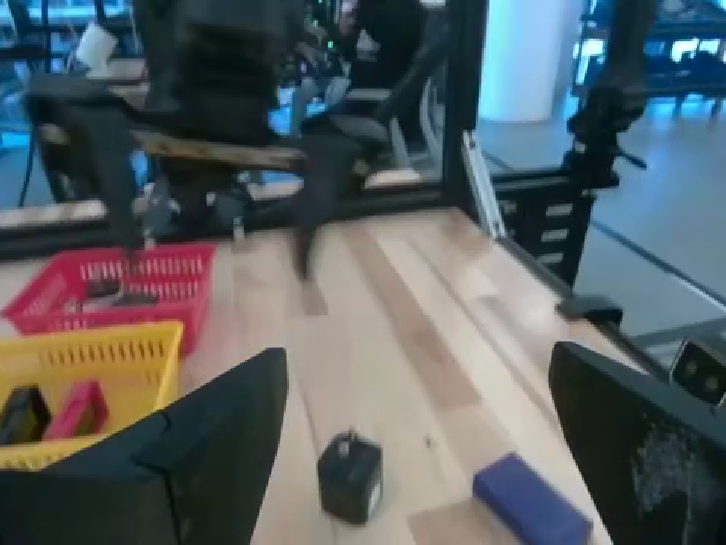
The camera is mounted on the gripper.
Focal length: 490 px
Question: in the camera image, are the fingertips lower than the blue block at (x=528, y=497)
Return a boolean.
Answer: False.

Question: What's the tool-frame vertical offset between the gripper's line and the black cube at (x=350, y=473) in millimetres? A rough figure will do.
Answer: Looks like 144 millimetres down.

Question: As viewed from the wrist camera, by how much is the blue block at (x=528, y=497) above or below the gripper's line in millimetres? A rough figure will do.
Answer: I'd say 162 millimetres down.

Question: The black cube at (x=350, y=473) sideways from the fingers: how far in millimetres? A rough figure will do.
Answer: Best guess: 28 millimetres left.

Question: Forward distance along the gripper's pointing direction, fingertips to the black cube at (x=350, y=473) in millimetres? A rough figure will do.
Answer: Around 126 millimetres to go.

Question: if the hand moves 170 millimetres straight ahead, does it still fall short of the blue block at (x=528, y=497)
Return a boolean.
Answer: False

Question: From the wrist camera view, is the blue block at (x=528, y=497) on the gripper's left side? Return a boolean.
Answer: False

